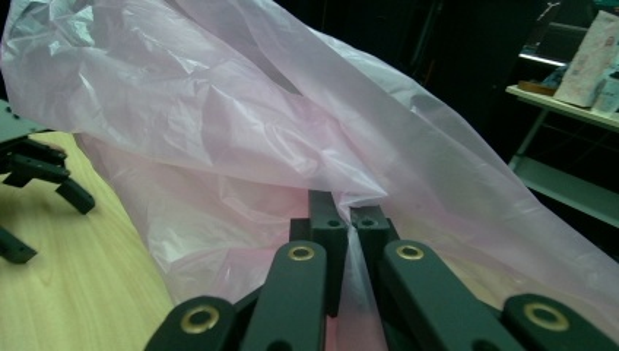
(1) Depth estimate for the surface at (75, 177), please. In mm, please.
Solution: 413 millimeters
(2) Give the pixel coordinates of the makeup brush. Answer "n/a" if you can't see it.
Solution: n/a
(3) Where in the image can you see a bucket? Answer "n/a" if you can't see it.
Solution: n/a
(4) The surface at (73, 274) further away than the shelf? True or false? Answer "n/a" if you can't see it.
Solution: False
